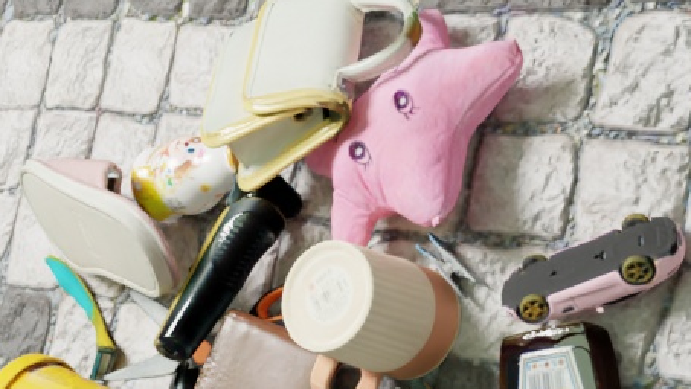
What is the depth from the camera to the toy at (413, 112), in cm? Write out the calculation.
Edges: (500, 40), (340, 240)
Actual size across the view ≈ 18.2 cm
Apparent size = √((500 − 340)² + (240 − 40)²) = 256 px
Focal length ≈ 1400 px
Depth = focal length × actual size / apparent size = 1400 × 18.2 / 256 = 99.5 cm
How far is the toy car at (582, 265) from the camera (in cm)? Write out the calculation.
Edges: (503, 306), (683, 232)
Actual size across the view ≈ 12.5 cm
Apparent size = √((683 − 503)² + (306 − 232)²) = 195 px
Depth = focal length × actual size / apparent size = 1400 × 12.5 / 195 = 89.7 cm
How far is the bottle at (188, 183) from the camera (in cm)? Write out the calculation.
Edges: (129, 177), (235, 177)
Actual size across the view ≈ 8.6 cm
Apparent size = 235 − 129 = 106 px
Depth = focal length × actual size / apparent size = 1400 × 8.6 / 106 = 113.6 cm
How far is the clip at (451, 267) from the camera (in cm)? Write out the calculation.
Edges: (422, 234), (477, 288)
Actual size across the view ≈ 5.5 cm
Apparent size = √((477 − 422)² + (288 − 234)²) = 77 px
Depth = focal length × actual size / apparent size = 1400 × 5.5 / 77 = 100.0 cm
